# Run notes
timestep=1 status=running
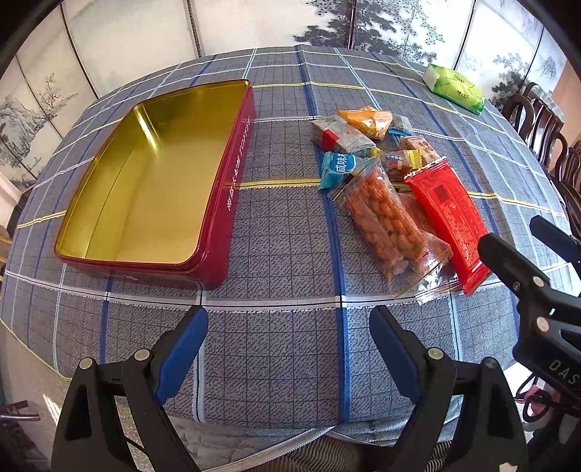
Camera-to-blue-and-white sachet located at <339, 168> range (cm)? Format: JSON {"result_cm": 17.7}
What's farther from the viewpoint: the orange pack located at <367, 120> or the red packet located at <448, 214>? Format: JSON {"result": "orange pack"}
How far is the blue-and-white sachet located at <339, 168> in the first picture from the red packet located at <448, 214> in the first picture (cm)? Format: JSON {"result_cm": 10.0}
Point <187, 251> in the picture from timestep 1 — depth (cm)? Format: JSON {"result_cm": 17.2}
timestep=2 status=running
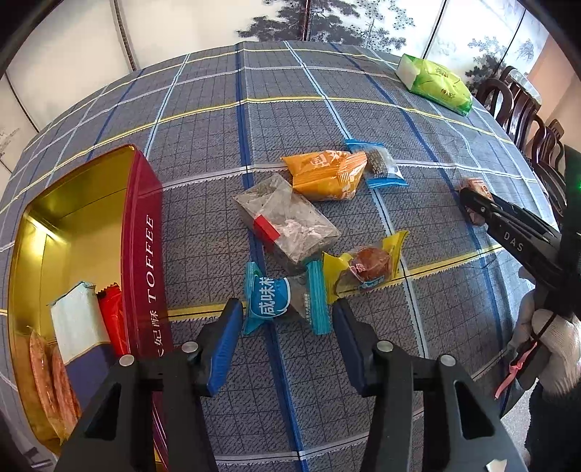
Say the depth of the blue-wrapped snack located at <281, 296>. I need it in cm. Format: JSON {"result_cm": 11.8}
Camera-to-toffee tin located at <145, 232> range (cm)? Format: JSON {"result_cm": 12.3}
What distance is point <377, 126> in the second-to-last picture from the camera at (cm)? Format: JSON {"result_cm": 20.4}
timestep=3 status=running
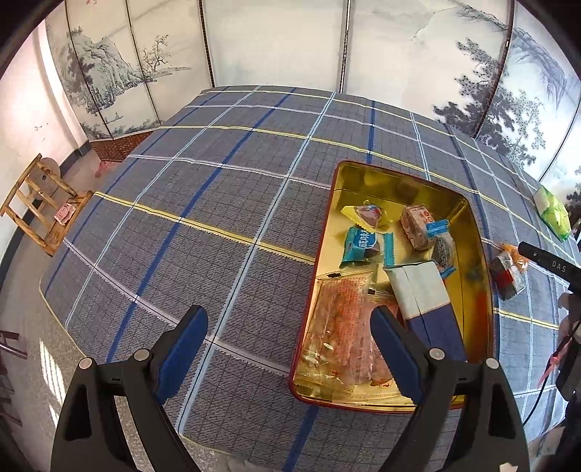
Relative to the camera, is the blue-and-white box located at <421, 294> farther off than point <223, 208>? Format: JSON {"result": false}
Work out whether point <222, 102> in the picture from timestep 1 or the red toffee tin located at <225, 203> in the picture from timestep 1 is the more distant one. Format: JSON {"result": "point <222, 102> in the picture from timestep 1"}
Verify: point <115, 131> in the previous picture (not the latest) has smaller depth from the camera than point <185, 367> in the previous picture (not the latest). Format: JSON {"result": false}
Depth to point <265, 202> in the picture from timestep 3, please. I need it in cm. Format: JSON {"result_cm": 26.3}
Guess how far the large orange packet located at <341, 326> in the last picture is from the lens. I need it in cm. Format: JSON {"result_cm": 15.4}
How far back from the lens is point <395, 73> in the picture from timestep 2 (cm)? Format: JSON {"result_cm": 29.8}
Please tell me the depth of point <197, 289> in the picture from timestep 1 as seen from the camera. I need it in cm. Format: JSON {"result_cm": 15.7}
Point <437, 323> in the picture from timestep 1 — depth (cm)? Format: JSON {"result_cm": 14.3}
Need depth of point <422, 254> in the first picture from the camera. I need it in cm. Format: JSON {"result_cm": 13.3}
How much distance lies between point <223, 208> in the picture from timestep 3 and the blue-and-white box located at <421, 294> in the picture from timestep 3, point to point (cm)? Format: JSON {"result_cm": 23.1}
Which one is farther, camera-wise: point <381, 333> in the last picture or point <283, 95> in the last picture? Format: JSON {"result": "point <283, 95> in the last picture"}
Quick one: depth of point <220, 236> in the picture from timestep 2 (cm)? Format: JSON {"result_cm": 15.3}
